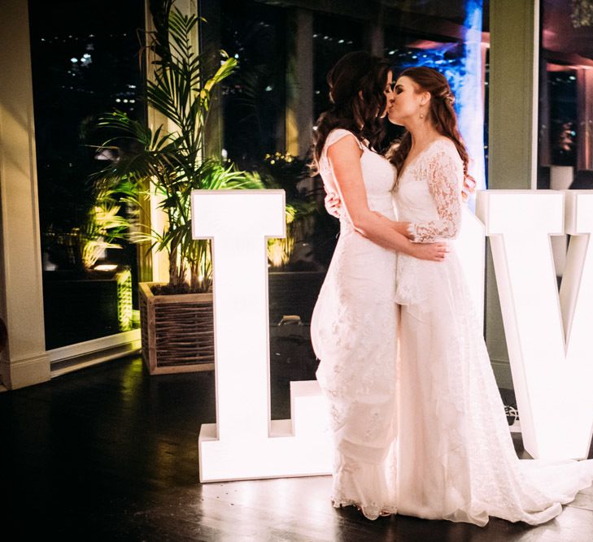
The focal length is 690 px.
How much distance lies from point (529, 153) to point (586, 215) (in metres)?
1.15

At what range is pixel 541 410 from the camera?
2943 millimetres

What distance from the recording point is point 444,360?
2.42m

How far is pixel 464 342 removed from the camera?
2461mm

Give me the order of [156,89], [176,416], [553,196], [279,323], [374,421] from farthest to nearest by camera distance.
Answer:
[279,323]
[156,89]
[176,416]
[553,196]
[374,421]

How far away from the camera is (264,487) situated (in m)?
2.73

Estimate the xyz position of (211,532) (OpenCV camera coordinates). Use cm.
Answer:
(-29, 89, 232)

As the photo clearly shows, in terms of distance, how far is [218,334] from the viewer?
2.68 m

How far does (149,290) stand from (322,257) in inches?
54.9

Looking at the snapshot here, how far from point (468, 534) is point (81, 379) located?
294 cm

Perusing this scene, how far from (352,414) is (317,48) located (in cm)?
365

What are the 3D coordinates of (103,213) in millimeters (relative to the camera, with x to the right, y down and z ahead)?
(-1410, -422, 5027)

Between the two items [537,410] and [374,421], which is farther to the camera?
[537,410]

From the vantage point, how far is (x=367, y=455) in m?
2.42

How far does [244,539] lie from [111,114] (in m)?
3.41

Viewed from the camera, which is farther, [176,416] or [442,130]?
[176,416]

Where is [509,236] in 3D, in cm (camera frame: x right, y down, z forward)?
(89, -14, 286)

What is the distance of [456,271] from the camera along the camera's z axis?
8.25 ft

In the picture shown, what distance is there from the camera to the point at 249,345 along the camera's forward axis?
270 centimetres

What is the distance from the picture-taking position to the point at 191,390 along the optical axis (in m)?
4.17

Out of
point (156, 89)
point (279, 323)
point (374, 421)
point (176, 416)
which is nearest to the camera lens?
point (374, 421)

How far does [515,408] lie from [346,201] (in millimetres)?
1891

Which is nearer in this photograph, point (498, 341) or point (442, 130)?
point (442, 130)
